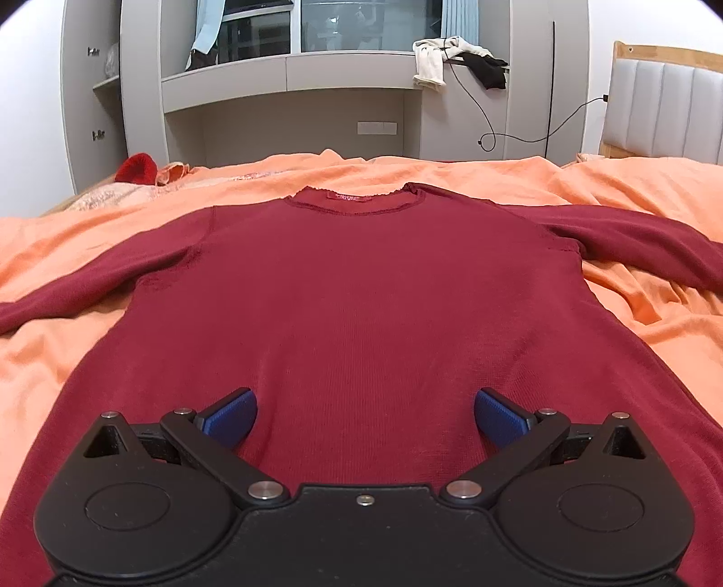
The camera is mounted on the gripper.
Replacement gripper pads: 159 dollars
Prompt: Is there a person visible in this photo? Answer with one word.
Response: No

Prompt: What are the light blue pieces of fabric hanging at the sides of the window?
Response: They are curtains.

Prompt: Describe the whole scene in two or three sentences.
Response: A dark red long-sleeved top is spread out on orange fabric, with its sleeves stretched to both sides. Behind it are grey built-in cabinets, a window and some clothing draped on a ledge. Two black gripper fingers with blue pads reach in from the bottom.

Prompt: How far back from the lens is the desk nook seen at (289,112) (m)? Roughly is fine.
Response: 1.83 metres.

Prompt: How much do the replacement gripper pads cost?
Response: The replacement gripper pads cost 159 dollars.

